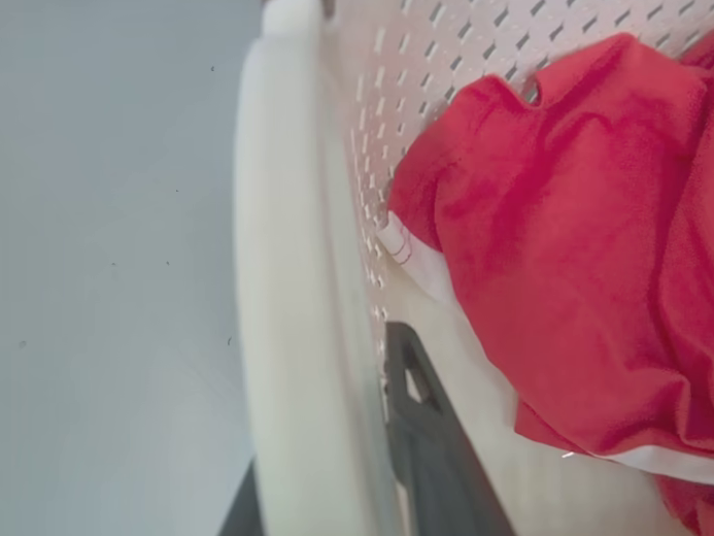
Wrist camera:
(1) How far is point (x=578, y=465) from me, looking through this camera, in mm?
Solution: Maybe 195 millimetres.
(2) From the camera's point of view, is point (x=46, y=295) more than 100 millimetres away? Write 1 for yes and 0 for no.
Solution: 1
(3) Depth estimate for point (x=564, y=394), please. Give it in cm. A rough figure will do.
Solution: That's 18 centimetres.
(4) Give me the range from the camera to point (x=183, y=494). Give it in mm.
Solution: About 206 millimetres from the camera.
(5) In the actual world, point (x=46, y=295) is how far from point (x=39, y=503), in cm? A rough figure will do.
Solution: Looks like 9 centimetres.
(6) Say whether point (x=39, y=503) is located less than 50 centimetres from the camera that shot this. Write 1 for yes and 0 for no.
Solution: 1
